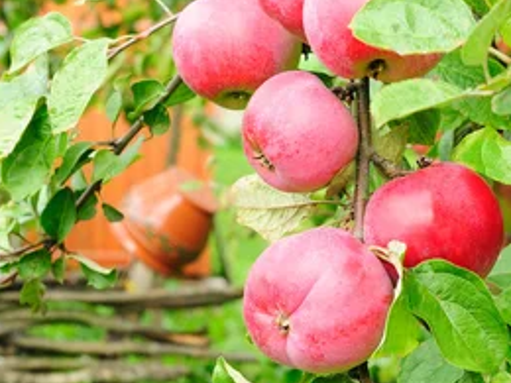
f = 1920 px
is the ripe red apple located at <317, 301> thinner than 40 millimetres across no
Say the depth of the ripe red apple located at <317, 301>. Give it in millimetres. 869 millimetres
